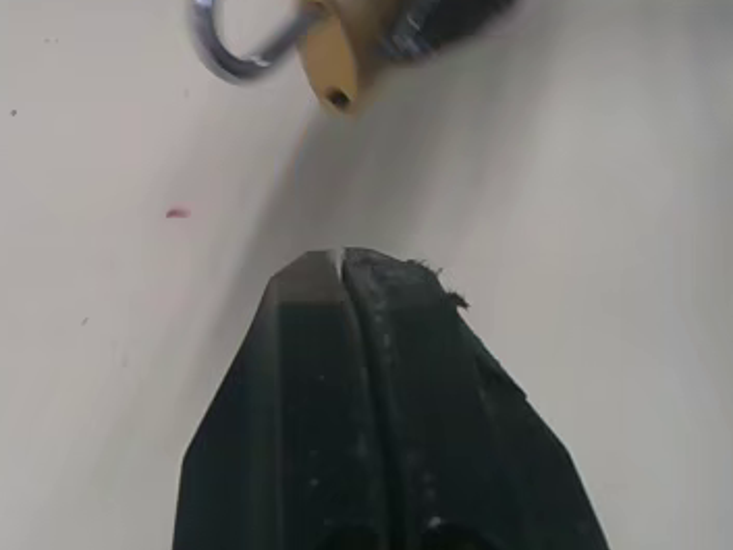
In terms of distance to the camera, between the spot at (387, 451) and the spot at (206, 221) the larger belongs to the spot at (206, 221).
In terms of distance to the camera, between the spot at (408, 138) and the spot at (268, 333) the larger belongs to the spot at (408, 138).
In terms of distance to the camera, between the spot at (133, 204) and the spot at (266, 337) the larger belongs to the spot at (133, 204).
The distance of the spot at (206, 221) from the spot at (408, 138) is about 7 cm.
